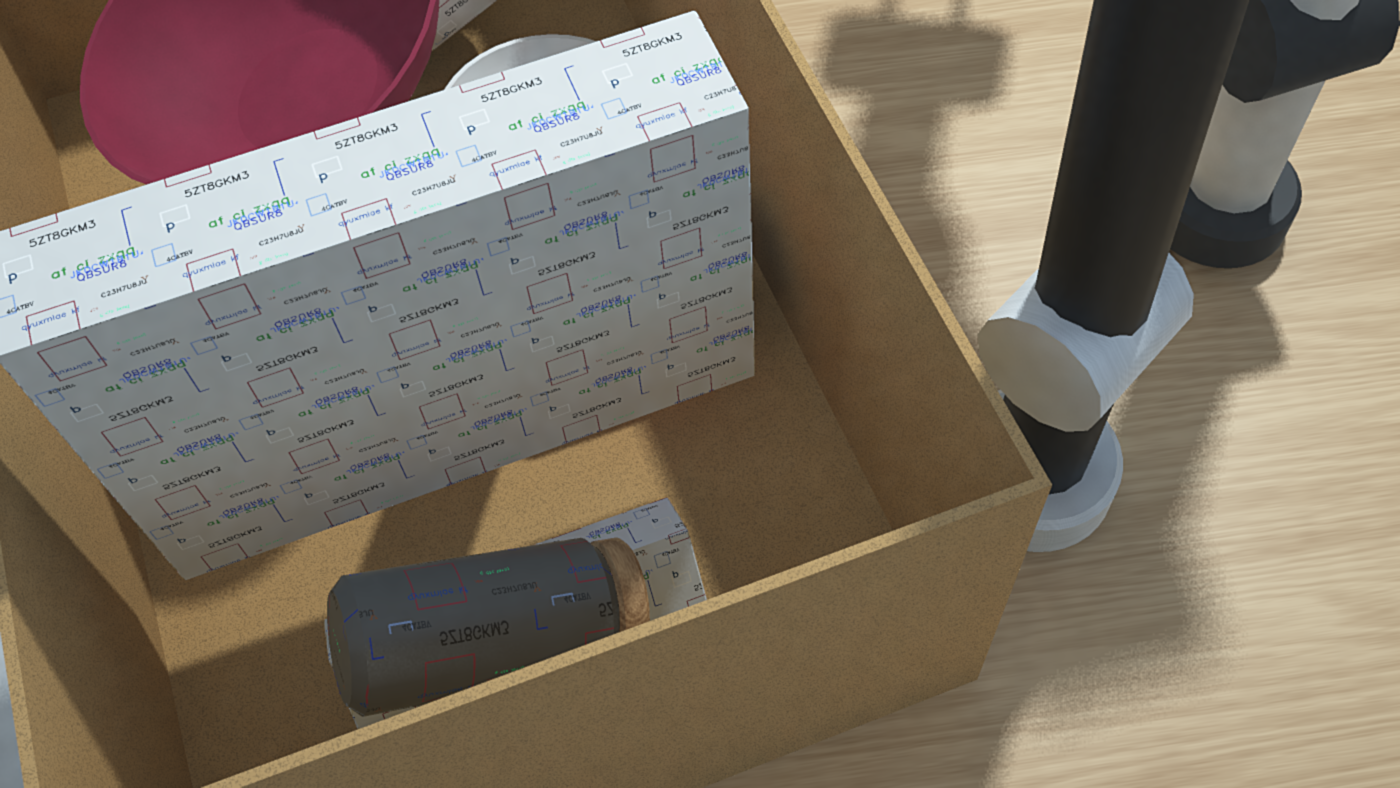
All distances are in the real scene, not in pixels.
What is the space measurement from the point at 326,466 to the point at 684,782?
0.235 meters

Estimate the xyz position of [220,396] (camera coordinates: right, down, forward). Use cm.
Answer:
(-19.2, 0.1, 59.6)

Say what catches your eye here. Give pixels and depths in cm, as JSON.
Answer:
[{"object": "box", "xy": [396, 296], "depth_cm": 58.6}]

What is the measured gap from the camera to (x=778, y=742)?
29.06 inches

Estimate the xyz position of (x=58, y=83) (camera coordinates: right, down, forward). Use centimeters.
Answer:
(-42.7, -20.7, 99.3)

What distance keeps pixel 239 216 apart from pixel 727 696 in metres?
0.287

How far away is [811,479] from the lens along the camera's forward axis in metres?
0.838

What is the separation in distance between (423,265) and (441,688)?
203 millimetres

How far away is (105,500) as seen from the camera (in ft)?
2.565

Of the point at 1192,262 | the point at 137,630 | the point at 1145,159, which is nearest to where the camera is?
the point at 1145,159

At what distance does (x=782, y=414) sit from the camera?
0.861 metres

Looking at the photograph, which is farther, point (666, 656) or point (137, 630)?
point (137, 630)

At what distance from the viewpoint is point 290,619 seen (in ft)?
2.633

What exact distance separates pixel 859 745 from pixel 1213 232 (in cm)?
37.4

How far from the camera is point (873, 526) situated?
0.822 meters

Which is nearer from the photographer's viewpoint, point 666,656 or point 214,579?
point 666,656

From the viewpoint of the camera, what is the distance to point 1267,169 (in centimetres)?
85.5

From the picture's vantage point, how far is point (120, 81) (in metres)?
0.774
